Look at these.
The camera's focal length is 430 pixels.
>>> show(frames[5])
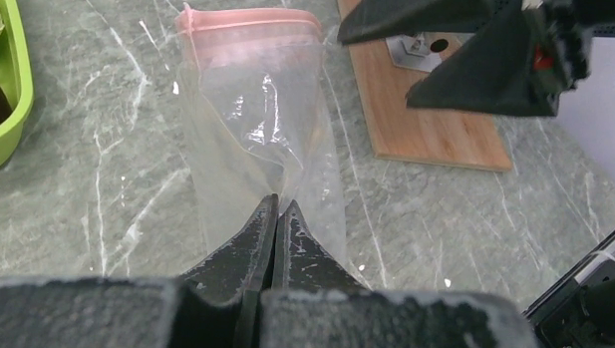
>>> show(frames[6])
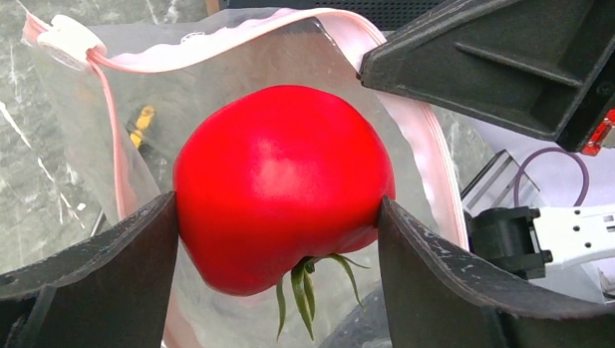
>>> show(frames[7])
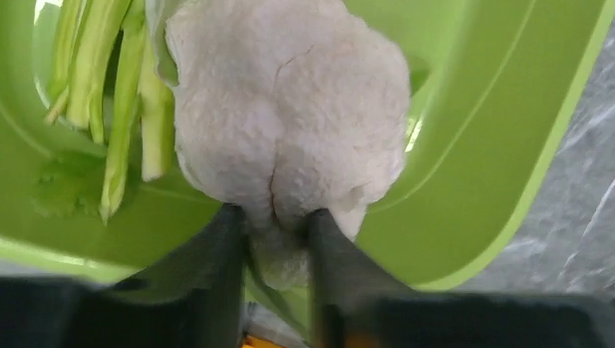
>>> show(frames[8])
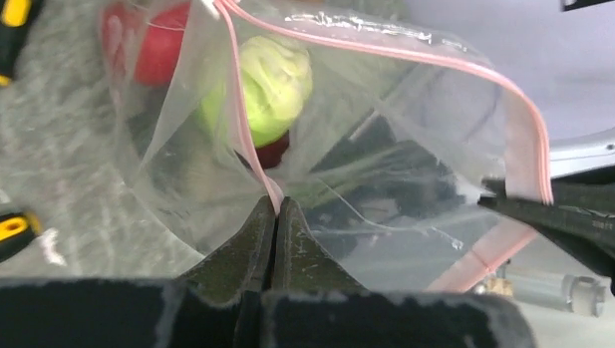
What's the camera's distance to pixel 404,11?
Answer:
Around 26.9 inches
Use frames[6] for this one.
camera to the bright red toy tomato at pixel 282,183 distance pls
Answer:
Around 5.0 inches
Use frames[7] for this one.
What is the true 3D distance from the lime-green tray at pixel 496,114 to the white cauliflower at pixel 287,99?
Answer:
Around 6.1 inches
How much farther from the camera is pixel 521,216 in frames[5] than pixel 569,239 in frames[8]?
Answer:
16.5 inches
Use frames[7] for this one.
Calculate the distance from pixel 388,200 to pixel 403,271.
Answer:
Around 2.4 inches
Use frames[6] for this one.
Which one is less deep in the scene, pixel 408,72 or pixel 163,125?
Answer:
Pixel 408,72
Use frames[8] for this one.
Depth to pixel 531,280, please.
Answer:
Around 32.3 inches
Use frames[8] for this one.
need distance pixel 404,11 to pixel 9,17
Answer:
Around 22.0 inches
